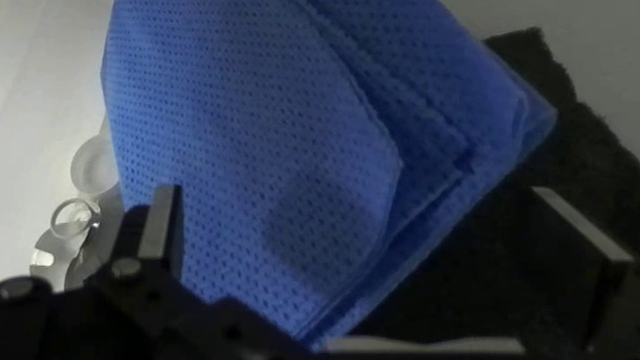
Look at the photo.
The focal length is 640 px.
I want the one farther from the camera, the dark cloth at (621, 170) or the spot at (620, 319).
The dark cloth at (621, 170)

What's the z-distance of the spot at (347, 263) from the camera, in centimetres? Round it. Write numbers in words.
Sixteen centimetres

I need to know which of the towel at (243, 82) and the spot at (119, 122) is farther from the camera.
The spot at (119, 122)

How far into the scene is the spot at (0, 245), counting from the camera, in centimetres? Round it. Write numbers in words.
Twenty-nine centimetres

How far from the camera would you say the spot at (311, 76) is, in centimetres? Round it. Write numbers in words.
Eighteen centimetres

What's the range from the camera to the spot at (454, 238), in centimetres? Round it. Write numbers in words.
Twenty-five centimetres

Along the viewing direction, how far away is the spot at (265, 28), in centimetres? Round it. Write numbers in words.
Twenty centimetres

